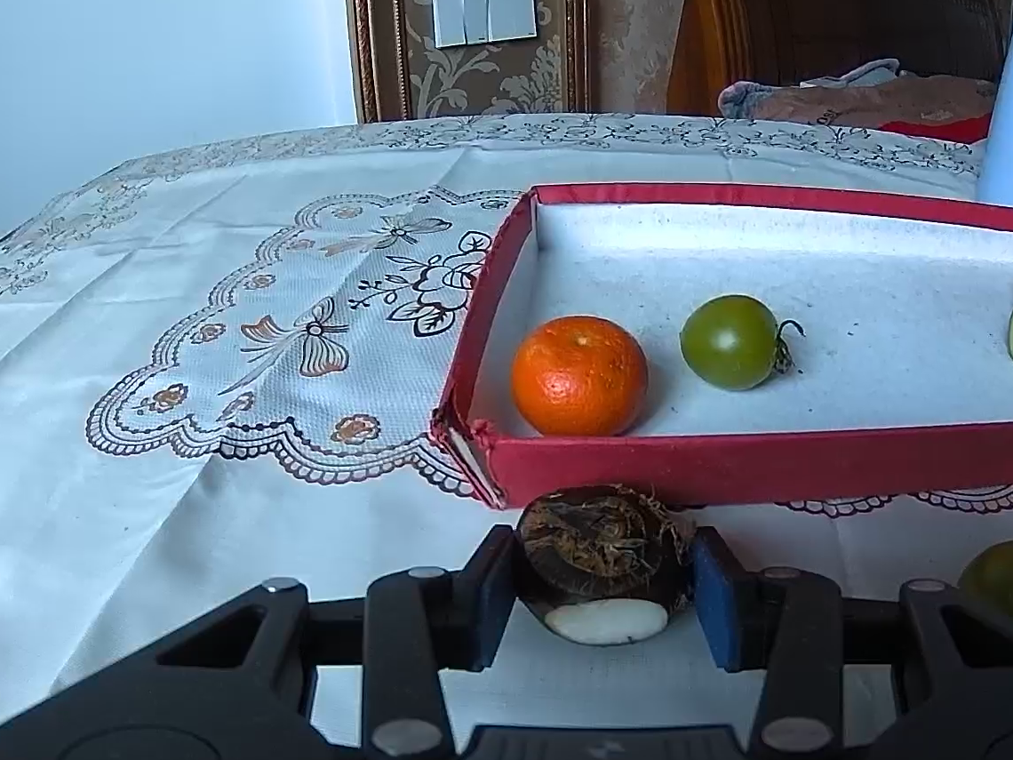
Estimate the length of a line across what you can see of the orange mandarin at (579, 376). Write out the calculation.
True size ≈ 4.3 cm
Endpoints: (510, 376), (648, 376)
Size in the image = 648 − 510 = 138 px
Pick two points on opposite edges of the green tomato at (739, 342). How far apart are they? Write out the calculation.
True size ≈ 3.5 cm
Endpoints: (713, 386), (763, 303)
Size in the image = √((763 − 713)² + (386 − 303)²) = 97 px
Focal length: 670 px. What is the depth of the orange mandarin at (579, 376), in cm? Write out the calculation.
Distance from the camera = focal length × true size ÷ size in the image = 670 × 4.3 ÷ 138 = 20.9 cm
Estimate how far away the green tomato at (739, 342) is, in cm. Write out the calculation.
Distance from the camera = focal length × true size ÷ size in the image = 670 × 3.5 ÷ 97 = 24.2 cm
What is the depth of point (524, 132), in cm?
58.8
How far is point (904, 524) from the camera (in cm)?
18.9
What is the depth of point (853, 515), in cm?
19.3
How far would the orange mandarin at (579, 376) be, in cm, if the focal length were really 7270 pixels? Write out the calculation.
Distance from the camera = focal length × true size ÷ size in the image = 7270 × 4.3 ÷ 138 = 226.5 cm
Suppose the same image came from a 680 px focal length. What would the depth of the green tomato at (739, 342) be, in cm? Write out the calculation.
Distance from the camera = focal length × true size ÷ size in the image = 680 × 3.5 ÷ 97 = 24.5 cm
